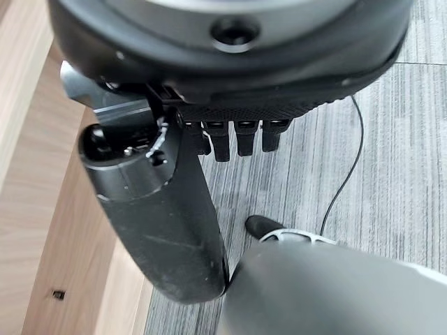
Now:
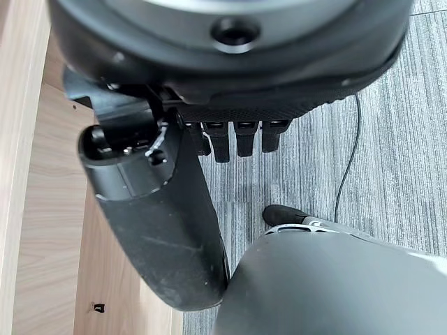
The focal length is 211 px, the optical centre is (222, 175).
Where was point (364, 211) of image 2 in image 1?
[341, 234]
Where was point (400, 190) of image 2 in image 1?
[375, 220]
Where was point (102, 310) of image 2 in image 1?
[61, 298]
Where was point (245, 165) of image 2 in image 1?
[235, 173]
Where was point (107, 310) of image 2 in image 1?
[67, 298]
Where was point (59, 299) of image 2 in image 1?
[16, 279]
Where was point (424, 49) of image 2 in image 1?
[416, 94]
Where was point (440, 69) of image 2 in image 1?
[427, 115]
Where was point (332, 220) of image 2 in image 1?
hidden
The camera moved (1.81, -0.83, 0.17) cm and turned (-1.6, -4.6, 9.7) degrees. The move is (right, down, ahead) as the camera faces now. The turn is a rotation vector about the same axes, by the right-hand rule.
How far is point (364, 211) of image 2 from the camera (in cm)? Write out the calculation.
In image 1: (341, 234)
Lens distortion: small
Corrected for the turn = (341, 234) rotated by (1.6, 4.6, -9.7) degrees = (372, 207)
Shift in x = 372 - 364 = 8 px, too small to triangulate
Depth ≈ 51.8 cm
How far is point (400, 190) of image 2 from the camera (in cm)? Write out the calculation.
In image 1: (375, 220)
Lens distortion: small
Corrected for the turn = (375, 220) rotated by (1.6, 4.6, -9.7) degrees = (407, 187)
Shift in x = 407 - 400 = 7 px, too small to triangulate
Depth ≈ 50.6 cm
